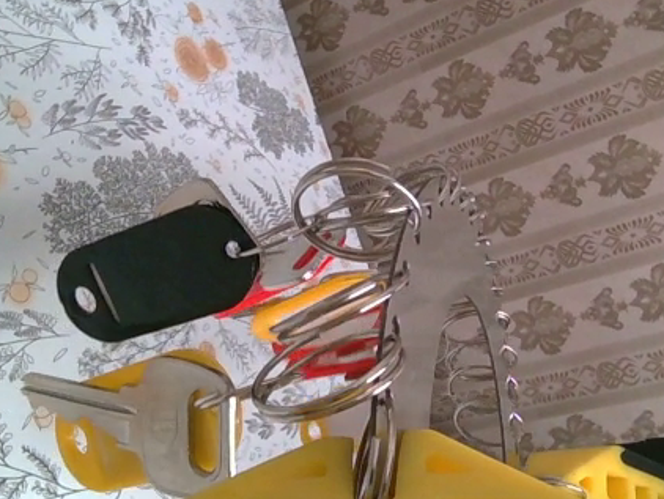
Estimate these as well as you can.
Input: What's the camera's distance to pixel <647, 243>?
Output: approximately 62.8 cm
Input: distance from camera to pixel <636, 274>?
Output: approximately 63.7 cm
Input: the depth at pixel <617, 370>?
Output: approximately 65.7 cm
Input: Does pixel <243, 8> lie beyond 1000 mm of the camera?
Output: no
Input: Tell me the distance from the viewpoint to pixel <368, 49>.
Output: approximately 73.1 cm
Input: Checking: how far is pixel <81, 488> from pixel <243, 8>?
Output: approximately 48.0 cm
